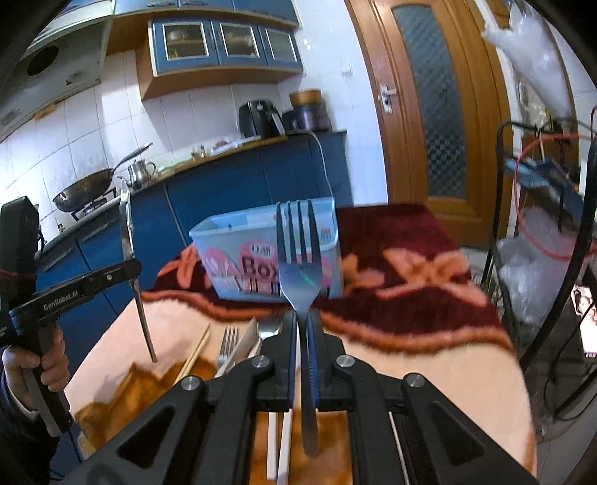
Comparing the steel fork at [302, 285] with the surface at [191, 278], the object at greater depth is the surface at [191, 278].
Along the camera's viewing axis, the surface at [378, 102] is 108.3cm out.
Between the surface at [400, 182] and the surface at [271, 426], the one that lies farther from the camera is the surface at [400, 182].
From the lens, the surface at [487, 219] is about 103.1cm away.
The surface at [256, 284] is at a depth of 28.9cm.
From the lens, the surface at [367, 329] is about 21.9cm away.
